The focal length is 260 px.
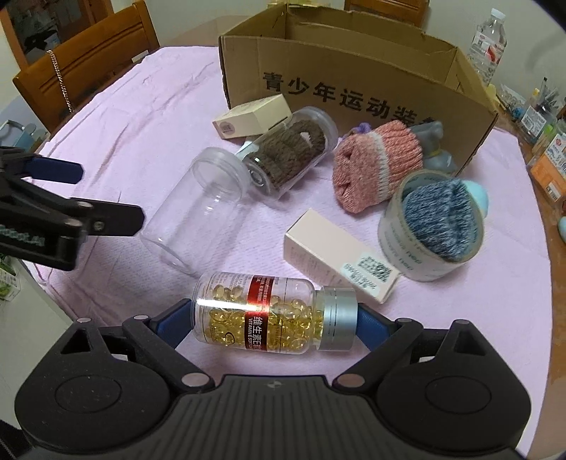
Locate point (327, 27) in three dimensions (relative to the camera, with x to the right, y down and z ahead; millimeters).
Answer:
(87, -348, 313)

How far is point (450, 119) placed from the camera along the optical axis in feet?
0.624

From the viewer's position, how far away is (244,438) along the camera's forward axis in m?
0.038

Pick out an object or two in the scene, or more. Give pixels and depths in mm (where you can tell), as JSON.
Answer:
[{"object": "pink knit", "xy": [378, 166], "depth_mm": 187}, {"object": "jar", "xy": [198, 212]}, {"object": "pink cloth", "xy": [141, 124], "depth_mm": 290}]

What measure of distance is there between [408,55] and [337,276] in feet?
1.278

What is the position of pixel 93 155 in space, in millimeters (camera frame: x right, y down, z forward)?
(-232, -112, 268)

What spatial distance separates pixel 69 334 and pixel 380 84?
0.276 m

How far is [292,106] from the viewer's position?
0.849 ft

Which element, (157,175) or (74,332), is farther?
(157,175)

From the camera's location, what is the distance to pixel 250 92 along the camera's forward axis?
0.854ft

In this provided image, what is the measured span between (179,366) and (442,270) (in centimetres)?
18.0

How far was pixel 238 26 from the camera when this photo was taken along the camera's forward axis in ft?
0.721

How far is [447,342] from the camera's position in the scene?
67mm

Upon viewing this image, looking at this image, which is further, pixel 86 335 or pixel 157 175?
pixel 157 175

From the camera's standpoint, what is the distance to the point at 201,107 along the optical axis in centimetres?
30.2

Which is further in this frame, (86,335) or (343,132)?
(343,132)

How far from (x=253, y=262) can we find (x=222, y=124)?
0.149m

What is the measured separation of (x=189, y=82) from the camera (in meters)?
0.330
